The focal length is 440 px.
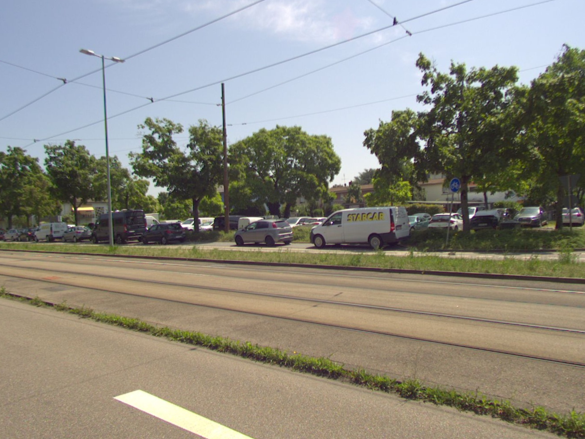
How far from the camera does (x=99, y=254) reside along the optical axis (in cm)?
2047

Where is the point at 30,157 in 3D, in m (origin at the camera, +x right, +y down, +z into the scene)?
(-34.86, -7.95, 57.67)

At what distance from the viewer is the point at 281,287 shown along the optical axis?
9127mm

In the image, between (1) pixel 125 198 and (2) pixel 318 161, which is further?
(2) pixel 318 161

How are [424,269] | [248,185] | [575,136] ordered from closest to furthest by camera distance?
[424,269], [575,136], [248,185]

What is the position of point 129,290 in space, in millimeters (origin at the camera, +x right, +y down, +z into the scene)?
(-3543, 1491, 9438)

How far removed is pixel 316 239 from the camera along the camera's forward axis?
2276 centimetres

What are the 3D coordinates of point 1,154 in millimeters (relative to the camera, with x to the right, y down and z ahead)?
(-38273, -8292, 56946)

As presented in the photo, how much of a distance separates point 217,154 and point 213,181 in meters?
3.46

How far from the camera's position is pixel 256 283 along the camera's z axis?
9.81 m

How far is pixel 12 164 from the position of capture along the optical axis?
188ft

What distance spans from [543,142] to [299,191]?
112ft

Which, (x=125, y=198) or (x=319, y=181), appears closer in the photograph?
(x=125, y=198)

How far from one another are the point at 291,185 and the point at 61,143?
25.8 meters

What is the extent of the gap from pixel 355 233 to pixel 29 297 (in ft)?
48.6

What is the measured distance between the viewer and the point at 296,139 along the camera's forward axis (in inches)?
2219

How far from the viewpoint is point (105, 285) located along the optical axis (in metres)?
10.4

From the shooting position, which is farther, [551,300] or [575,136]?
[575,136]

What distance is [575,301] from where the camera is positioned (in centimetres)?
688

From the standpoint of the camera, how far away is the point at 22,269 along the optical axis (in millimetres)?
15343

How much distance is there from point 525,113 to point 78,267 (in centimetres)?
1862

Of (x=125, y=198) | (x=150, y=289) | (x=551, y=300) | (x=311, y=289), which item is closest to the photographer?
(x=551, y=300)

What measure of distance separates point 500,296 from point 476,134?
15049 mm
